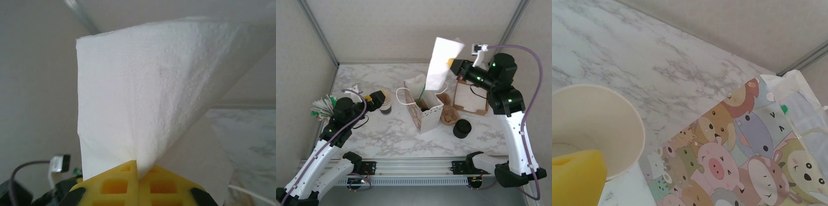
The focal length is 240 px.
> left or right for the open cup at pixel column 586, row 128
left
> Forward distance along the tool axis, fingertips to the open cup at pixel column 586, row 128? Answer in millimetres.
128 mm
